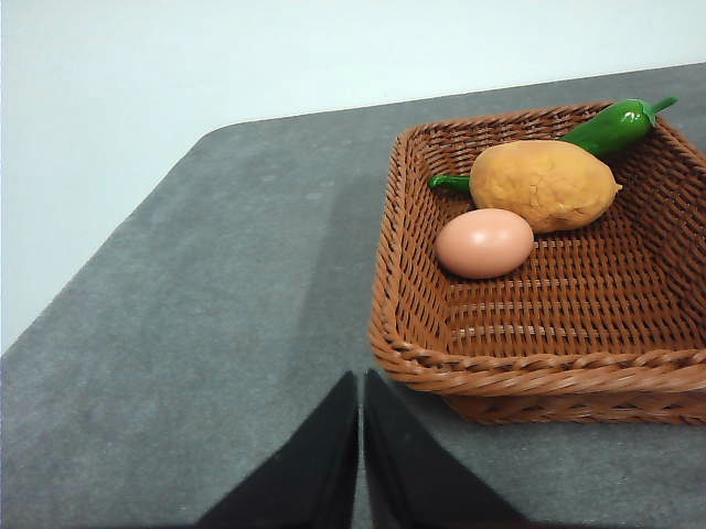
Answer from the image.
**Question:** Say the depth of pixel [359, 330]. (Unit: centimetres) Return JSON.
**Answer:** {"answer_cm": 31.4}

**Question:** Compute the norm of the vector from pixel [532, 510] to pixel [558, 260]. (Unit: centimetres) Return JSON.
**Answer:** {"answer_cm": 16.9}

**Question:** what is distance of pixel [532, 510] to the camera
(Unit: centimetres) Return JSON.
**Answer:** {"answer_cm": 20.8}

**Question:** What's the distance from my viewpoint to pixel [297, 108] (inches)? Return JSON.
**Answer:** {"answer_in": 27.8}

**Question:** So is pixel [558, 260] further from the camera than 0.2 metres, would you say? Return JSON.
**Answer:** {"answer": true}

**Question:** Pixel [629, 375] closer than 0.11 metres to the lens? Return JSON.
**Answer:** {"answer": false}

